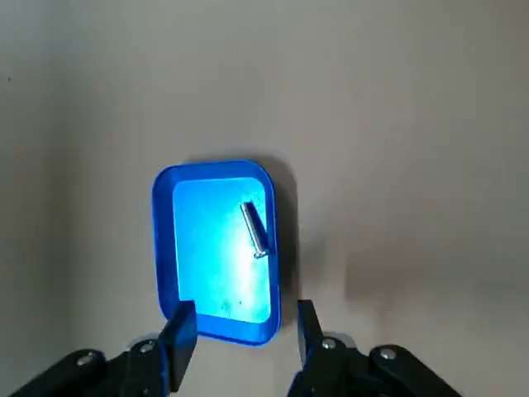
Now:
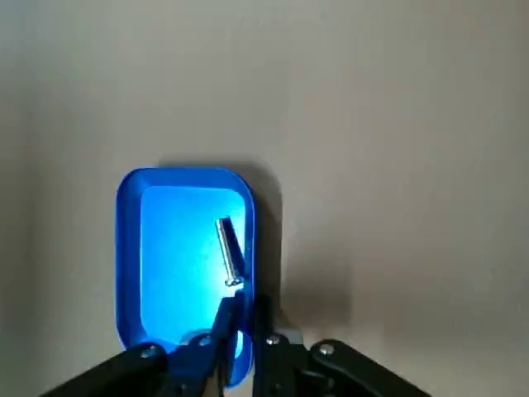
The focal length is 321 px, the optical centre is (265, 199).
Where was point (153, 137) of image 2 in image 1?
[180, 135]
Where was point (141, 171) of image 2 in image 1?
[173, 169]
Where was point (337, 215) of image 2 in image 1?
[343, 192]
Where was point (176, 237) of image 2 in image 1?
[207, 220]
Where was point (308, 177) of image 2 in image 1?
[317, 162]
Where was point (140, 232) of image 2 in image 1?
[175, 217]
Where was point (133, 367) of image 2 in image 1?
on the gripper
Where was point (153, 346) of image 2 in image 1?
on the gripper
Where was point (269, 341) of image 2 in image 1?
on the gripper
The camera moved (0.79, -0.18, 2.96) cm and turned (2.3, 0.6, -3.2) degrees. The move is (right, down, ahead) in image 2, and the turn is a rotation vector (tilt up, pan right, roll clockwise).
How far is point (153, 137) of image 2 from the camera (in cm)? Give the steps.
Match in image 1: (180, 135)
Lens distortion: small
Corrected for the turn = (180, 135) rotated by (-2.3, -0.6, 3.2) degrees = (180, 143)
Shift in x = 180 - 153 = 27 px
Pixels from centre = 180 - 265 = -85 px
Depth = (focal length * move right - pixels from centre * move ahead) / shift = (321 * 0.79 - (-85) * 2.96) / 27 = (253.59 - (-251.6)) / 27 = 505.19 / 27 = 18.7 cm
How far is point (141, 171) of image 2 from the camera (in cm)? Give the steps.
Match in image 1: (173, 169)
Lens distortion: small
Corrected for the turn = (173, 169) rotated by (-2.3, -0.6, 3.2) degrees = (171, 177)
Shift in x = 171 - 141 = 30 px
Pixels from centre = 171 - 265 = -94 px
Depth = (focal length * move right - pixels from centre * move ahead) / shift = (321 * 0.79 - (-94) * 2.96) / 30 = (253.59 - (-278.24)) / 30 = 531.83 / 30 = 17.7 cm
